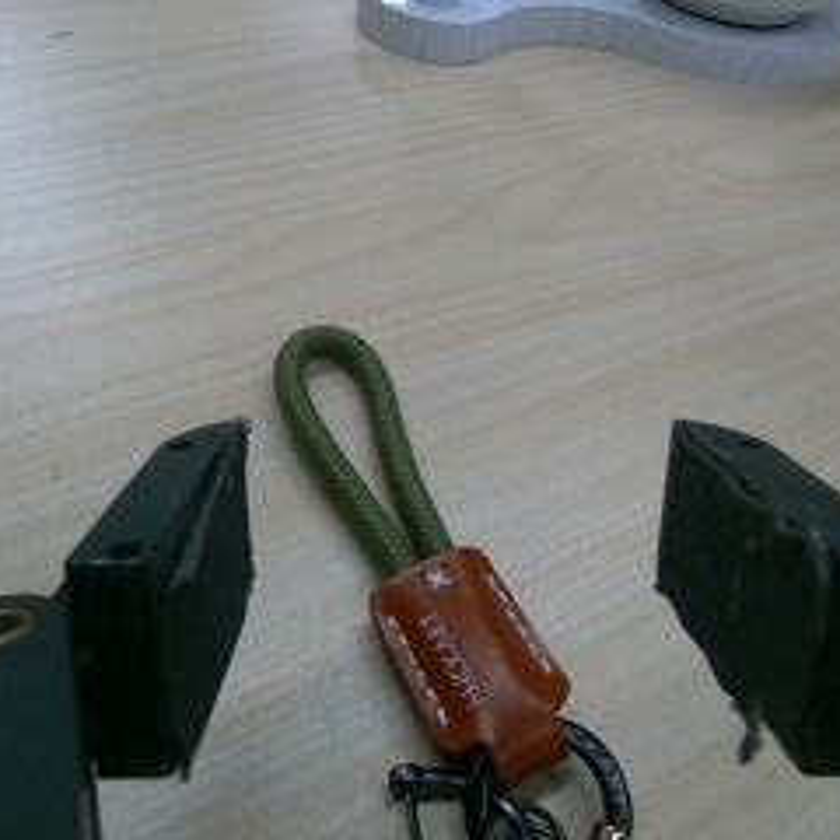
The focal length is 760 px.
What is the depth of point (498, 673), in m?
0.122
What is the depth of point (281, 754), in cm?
12.3
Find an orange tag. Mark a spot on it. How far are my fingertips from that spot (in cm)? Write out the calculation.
Where the fingertips would meet: at (460, 470), depth ≈ 11.4 cm
Orange tag: at (481, 673), depth ≈ 12.2 cm
Ahead = object depth − fingertip depth = 12.2 − 11.4 = 0.8 cm
Right of the fingertips ≈ 0.4 cm
Down from the fingertips ≈ 3.3 cm
Distance = √(ahead² + right² + down²) = √(0.8² + 0.4² + 3.3²) = 3.4 cm
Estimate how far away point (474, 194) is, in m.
0.233
